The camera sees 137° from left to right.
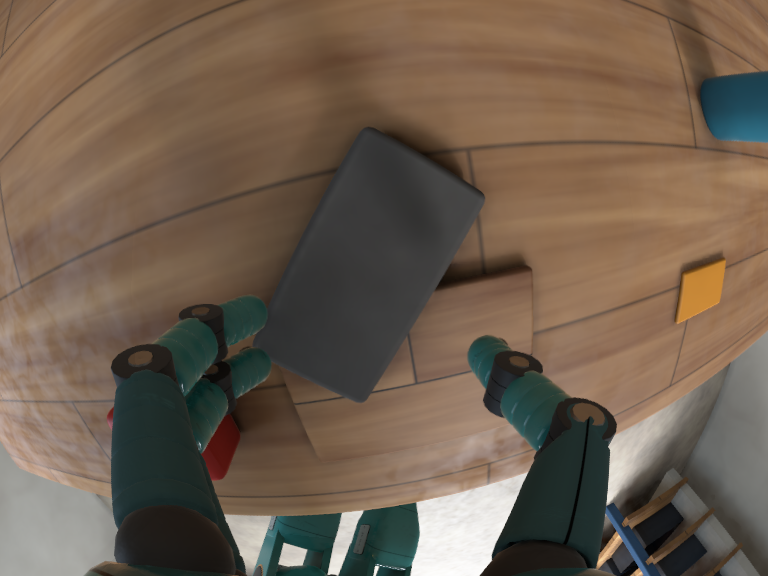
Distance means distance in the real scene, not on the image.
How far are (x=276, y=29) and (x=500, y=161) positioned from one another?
0.15 metres

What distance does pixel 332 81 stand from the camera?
0.14 metres

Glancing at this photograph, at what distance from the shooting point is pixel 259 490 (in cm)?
22.9

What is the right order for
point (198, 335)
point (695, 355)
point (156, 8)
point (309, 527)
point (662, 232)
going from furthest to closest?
point (309, 527)
point (695, 355)
point (662, 232)
point (156, 8)
point (198, 335)

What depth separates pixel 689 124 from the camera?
15.4 cm

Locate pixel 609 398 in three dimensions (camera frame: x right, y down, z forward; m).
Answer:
(0.202, 0.099, 0.226)

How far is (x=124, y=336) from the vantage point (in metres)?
0.18

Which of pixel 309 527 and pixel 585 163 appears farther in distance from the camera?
pixel 309 527

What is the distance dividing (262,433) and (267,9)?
0.28 m

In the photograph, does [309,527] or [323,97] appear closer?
[323,97]

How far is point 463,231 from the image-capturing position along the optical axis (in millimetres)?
149

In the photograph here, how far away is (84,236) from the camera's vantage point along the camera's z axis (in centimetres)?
15.2

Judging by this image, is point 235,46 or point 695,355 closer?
point 235,46

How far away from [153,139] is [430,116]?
0.16 meters

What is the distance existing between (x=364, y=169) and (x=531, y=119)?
0.10m

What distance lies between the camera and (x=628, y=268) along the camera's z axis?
0.19 metres

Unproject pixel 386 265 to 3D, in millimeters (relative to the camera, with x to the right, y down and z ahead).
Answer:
(1, -11, 151)

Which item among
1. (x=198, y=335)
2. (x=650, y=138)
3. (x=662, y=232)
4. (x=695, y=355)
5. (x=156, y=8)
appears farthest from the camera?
(x=695, y=355)

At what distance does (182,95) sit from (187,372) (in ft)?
0.52

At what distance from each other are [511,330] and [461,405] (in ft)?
0.20

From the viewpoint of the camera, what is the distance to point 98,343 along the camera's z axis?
0.18 m

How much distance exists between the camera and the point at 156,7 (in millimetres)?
110

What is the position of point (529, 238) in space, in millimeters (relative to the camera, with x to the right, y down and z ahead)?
(86, -29, 176)
